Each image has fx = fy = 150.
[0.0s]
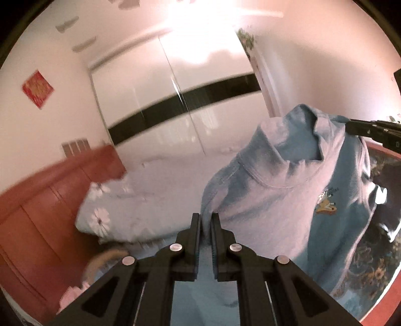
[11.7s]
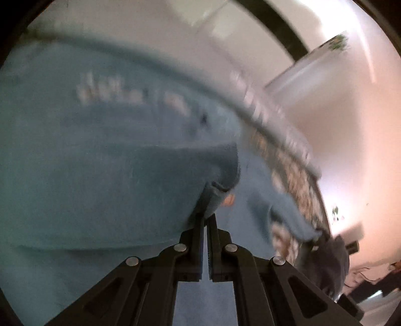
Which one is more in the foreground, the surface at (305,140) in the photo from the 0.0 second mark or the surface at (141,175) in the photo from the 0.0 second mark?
the surface at (305,140) in the photo from the 0.0 second mark
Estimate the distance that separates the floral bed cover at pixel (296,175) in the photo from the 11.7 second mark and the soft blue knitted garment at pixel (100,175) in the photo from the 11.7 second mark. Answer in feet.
approx. 2.1 feet
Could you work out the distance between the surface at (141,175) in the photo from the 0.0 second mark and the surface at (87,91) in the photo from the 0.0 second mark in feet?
approx. 4.8 feet
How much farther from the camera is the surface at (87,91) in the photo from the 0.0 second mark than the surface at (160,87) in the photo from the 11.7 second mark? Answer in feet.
3.5 feet
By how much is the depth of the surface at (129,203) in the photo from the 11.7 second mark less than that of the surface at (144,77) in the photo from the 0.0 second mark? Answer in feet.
4.6 feet
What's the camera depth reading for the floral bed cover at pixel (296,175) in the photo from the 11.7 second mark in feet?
approx. 1.8 feet
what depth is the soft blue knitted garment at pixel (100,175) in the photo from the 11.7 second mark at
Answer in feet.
approx. 0.4 feet
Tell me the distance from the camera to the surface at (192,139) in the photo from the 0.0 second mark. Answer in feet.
approx. 6.0 feet
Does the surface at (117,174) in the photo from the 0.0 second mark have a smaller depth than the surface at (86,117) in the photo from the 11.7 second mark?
no
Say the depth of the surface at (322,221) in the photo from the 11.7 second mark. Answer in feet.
approx. 2.0 feet
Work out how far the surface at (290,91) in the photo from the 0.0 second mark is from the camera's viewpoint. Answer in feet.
approx. 7.8 feet
